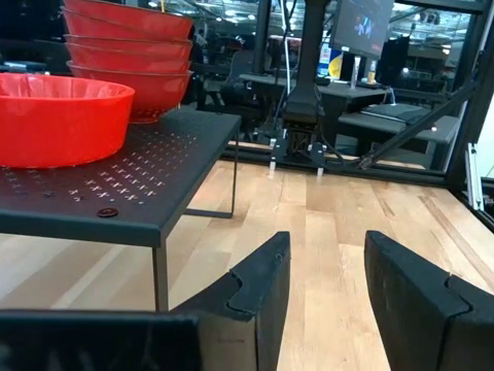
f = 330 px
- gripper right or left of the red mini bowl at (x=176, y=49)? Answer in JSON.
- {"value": "right"}
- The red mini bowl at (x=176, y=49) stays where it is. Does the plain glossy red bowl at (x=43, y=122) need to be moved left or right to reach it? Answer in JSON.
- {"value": "right"}
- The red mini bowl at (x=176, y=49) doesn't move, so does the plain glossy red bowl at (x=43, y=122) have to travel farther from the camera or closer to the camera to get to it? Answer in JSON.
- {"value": "farther"}
